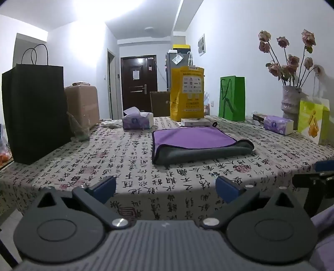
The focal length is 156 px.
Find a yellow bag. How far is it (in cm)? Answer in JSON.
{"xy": [187, 94], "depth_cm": 79.7}
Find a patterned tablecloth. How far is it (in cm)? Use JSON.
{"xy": [125, 158], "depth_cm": 41.1}
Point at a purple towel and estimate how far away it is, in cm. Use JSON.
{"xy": [194, 137], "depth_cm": 55.0}
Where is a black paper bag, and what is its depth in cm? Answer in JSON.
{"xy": [35, 110], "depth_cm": 37.1}
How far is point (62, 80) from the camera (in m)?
0.491
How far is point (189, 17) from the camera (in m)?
2.542
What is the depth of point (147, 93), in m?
4.756
